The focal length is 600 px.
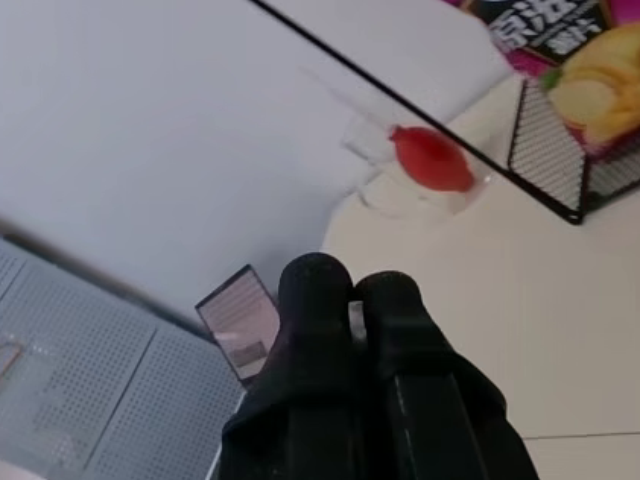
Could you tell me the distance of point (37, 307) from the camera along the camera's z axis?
4.575 feet

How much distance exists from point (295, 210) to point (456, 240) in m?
0.455

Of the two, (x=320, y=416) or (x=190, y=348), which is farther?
(x=190, y=348)

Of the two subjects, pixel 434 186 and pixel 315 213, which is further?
pixel 315 213

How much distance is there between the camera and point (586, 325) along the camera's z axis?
34.6 centimetres

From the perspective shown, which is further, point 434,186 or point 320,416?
point 434,186

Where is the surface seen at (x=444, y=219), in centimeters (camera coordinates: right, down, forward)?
(11.6, -1.9, 56.9)

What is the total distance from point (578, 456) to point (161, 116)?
0.713 metres

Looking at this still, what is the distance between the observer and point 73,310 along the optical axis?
1432 millimetres

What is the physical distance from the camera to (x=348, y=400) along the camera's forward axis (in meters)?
0.066

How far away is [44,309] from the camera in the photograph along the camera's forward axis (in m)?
1.403

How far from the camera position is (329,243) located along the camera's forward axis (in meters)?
0.835

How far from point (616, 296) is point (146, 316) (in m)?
1.327

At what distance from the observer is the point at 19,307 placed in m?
1.375

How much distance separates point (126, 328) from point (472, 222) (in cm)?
116.1

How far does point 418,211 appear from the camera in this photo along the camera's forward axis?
63.0 cm

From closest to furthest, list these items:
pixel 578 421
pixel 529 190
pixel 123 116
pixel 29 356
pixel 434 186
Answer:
pixel 578 421 → pixel 529 190 → pixel 434 186 → pixel 123 116 → pixel 29 356

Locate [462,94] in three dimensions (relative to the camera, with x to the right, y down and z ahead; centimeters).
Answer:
(15.4, -15.6, 66.1)

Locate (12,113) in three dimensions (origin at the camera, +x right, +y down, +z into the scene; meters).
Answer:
(-0.504, -0.209, 0.961)

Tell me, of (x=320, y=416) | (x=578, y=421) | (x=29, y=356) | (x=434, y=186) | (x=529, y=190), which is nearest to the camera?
(x=320, y=416)

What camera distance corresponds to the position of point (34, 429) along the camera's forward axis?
1332mm

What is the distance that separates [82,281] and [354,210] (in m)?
0.919

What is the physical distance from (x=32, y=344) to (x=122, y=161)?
0.641 metres
